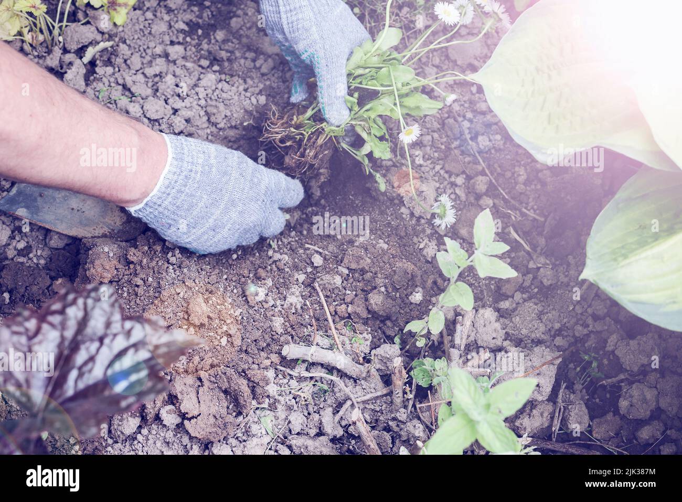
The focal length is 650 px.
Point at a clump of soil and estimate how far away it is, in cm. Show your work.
Pixel: (201, 324)
Opposite edges: (174, 286), (227, 362)
Size in the image = sqrt((227 - 174)^2 + (362 - 286)^2) = 93 px
Physical size ≈ 8.5 cm
Distance from the camera = focal length * physical size / size in the image = 650 * 8.5 / 93 = 59.4 cm
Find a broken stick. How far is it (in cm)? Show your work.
Pixel: (325, 359)
Opposite edges: (283, 346), (368, 371)
Size in the image = sqrt((368 - 283)^2 + (371 - 346)^2) = 89 px
Physical size ≈ 8.1 cm
Distance from the camera = focal length * physical size / size in the image = 650 * 8.1 / 89 = 59.2 cm
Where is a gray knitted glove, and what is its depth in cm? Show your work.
Pixel: (215, 199)
Opposite edges: (128, 208), (300, 201)
Size in the image = sqrt((300 - 128)^2 + (208 - 201)^2) = 172 px
Physical size ≈ 16.4 cm
Distance from the camera = focal length * physical size / size in the image = 650 * 16.4 / 172 = 62.0 cm
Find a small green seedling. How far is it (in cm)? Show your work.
Pixel: (454, 270)
Opposite edges: (416, 343), (493, 222)
Size in the image = sqrt((493 - 416)^2 + (343 - 222)^2) = 143 px
Physical size ≈ 12.2 cm
Distance from the camera = focal length * physical size / size in the image = 650 * 12.2 / 143 = 55.5 cm
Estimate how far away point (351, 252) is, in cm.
64.1
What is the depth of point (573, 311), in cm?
63.8
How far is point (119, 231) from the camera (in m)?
0.638
